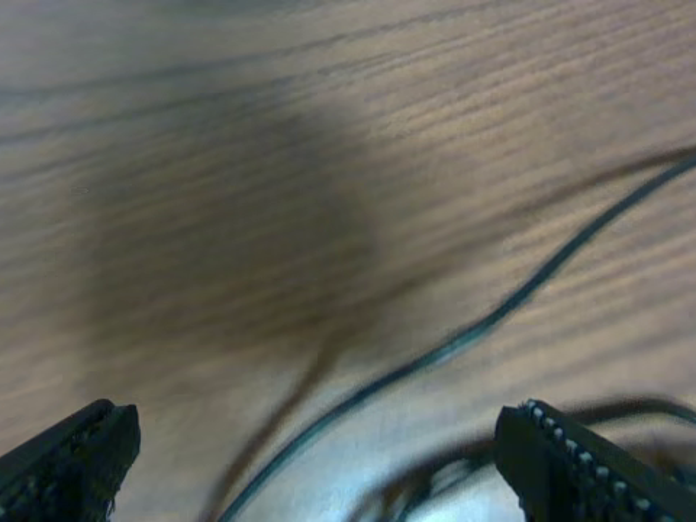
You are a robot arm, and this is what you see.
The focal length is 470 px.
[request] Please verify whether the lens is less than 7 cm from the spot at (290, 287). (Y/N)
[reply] N
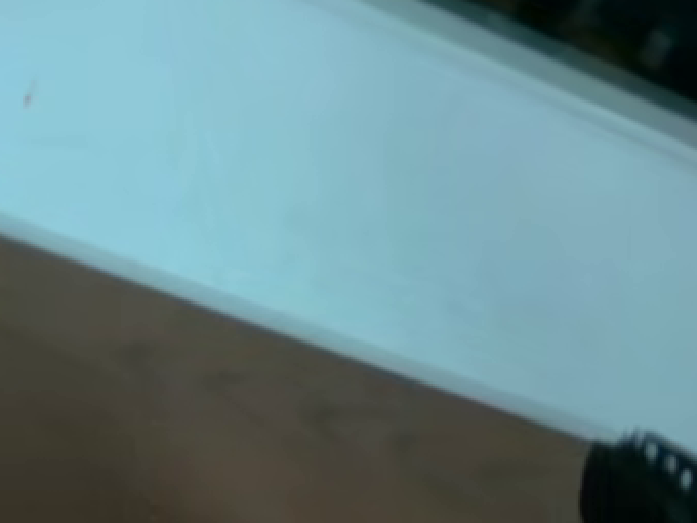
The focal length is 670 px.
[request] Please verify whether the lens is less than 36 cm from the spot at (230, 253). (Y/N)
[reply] N
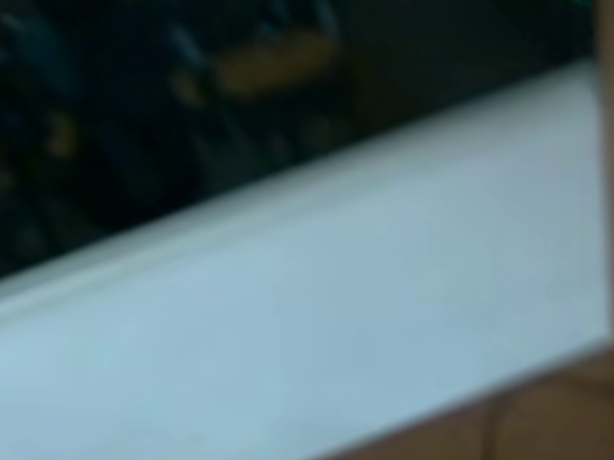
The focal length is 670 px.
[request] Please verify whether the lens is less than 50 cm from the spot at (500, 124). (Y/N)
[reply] N
